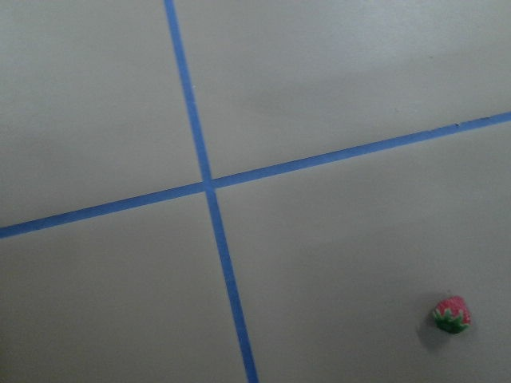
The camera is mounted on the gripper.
Question: A robot computes the horizontal offset from the blue tape grid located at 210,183 to the red strawberry located at 451,314 in image pixels, with x increasing rightward. Is that offset positive or negative?
Answer: Positive

Question: Asked which side of the blue tape grid the red strawberry located at 451,314 is on, which answer would be the truth, right or left?
Answer: Right

